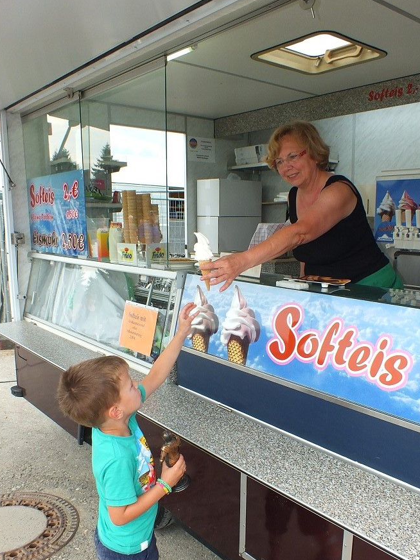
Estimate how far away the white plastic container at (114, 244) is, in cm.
365.8
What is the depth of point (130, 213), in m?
3.49
